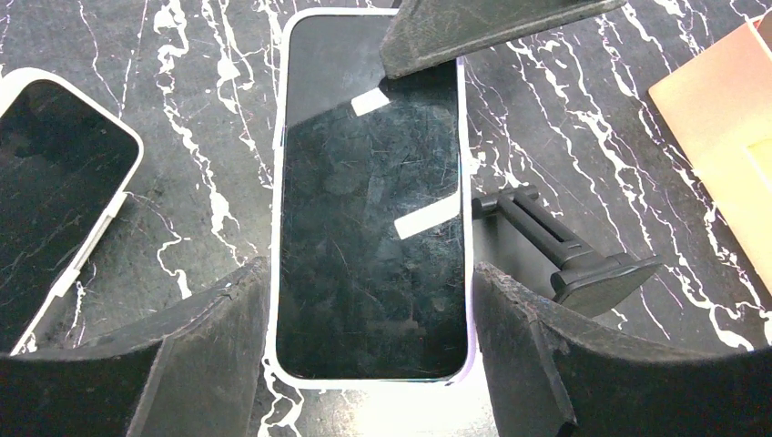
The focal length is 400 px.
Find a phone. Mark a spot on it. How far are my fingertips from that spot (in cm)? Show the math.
Where the fingertips would meet: pixel (372, 269), depth ≈ 14.9 cm
Phone: pixel (370, 323), depth ≈ 14.2 cm
Ahead = object depth - fingertip depth = 14.2 - 14.9 = -0.7 cm
Right of the fingertips ≈ 0.0 cm
Down from the fingertips ≈ 1.9 cm
Straight-line distance = sqrt(ahead^2 + right^2 + down^2) = sqrt((-0.7)^2 + 0.0^2 + 1.9^2) = 2.0 cm
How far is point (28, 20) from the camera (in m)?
0.275
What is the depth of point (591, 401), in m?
0.065
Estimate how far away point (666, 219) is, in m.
0.336
